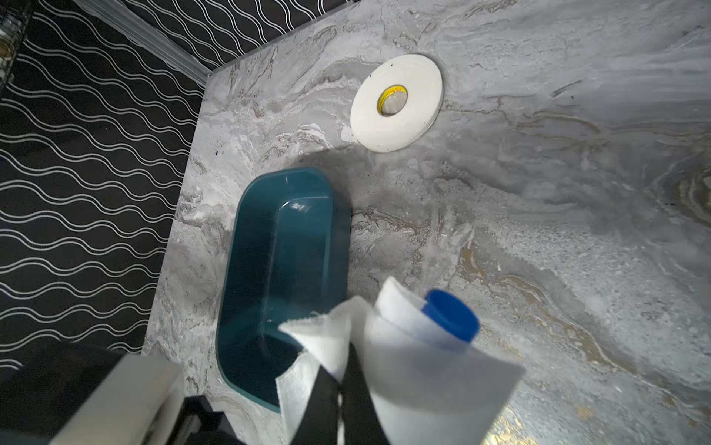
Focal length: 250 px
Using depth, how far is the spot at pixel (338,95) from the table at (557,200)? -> Approximately 30.1 cm.
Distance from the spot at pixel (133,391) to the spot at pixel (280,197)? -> Approximately 30.2 cm.
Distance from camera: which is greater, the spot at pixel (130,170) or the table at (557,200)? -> The spot at pixel (130,170).
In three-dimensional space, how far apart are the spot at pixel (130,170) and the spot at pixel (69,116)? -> Approximately 12.8 cm.
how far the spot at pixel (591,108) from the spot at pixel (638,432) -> Approximately 22.9 cm.
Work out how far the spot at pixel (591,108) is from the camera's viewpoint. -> Approximately 21.7 cm.
